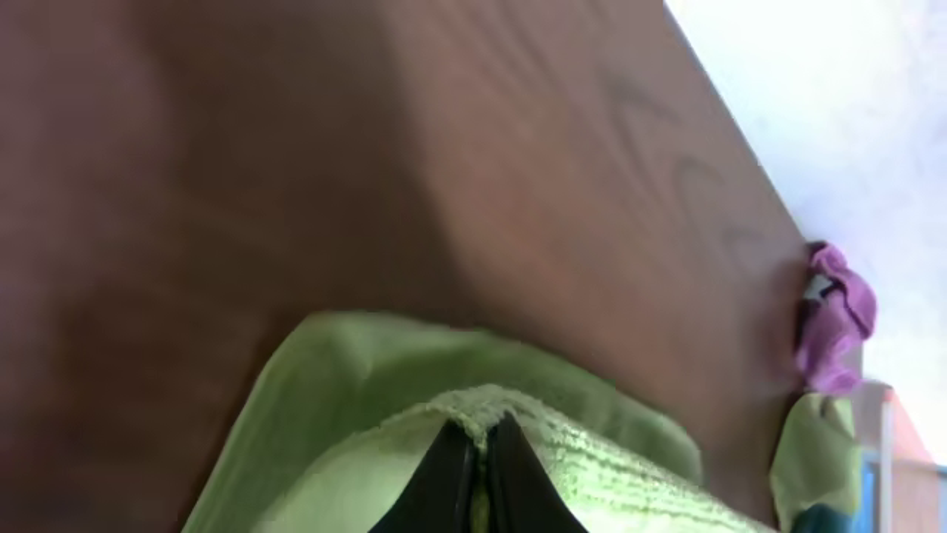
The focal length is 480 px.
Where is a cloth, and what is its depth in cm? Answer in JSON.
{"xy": [839, 320], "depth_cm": 52.2}
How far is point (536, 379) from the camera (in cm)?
21.6
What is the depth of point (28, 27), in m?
0.106
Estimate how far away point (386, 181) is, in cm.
17.0
